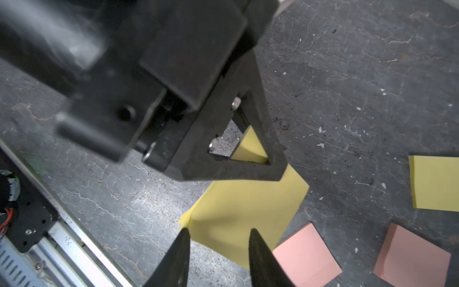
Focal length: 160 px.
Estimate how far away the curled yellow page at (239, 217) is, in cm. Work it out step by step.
True span ≈ 7.5 cm
Edge pixels: (212, 248), (289, 165)
Span in the image = √((289 − 212)² + (248 − 165)²) = 113 px
Distance = focal length × true span / span in the image = 160 × 7.5 / 113 = 10.6 cm
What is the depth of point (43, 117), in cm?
29.3
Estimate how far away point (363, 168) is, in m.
0.264
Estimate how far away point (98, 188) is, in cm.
27.3
